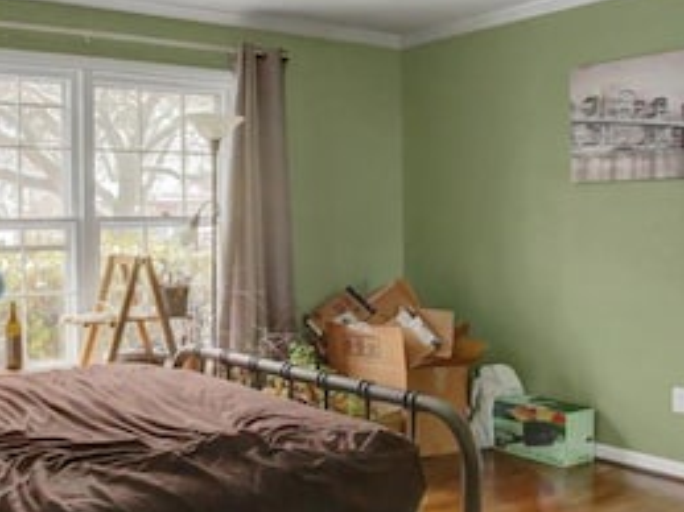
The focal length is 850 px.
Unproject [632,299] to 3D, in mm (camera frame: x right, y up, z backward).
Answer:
(1386, -208, -4475)

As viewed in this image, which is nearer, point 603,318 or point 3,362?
point 3,362

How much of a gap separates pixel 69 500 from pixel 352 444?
0.74 meters

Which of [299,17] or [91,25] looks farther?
[299,17]

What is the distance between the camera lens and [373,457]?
2.13 meters

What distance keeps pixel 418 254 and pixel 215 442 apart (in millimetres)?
3507

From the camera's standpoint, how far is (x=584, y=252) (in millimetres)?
4654

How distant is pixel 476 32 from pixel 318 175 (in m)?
1.21

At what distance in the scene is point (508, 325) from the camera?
500 centimetres

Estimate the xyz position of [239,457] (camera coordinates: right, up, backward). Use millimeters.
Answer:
(-250, -477, -2003)

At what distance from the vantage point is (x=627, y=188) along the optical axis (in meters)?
4.45

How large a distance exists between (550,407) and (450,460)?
22.5 inches

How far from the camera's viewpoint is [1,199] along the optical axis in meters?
3.82

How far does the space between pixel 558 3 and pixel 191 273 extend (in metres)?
2.38

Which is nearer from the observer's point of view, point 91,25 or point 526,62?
point 91,25

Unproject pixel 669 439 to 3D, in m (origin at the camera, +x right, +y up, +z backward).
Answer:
(1.51, -0.86, -4.37)

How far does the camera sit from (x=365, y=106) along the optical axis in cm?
528

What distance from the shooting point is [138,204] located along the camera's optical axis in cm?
431

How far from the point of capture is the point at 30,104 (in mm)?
3899

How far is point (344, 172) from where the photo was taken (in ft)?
17.0

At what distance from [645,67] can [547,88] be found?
534mm
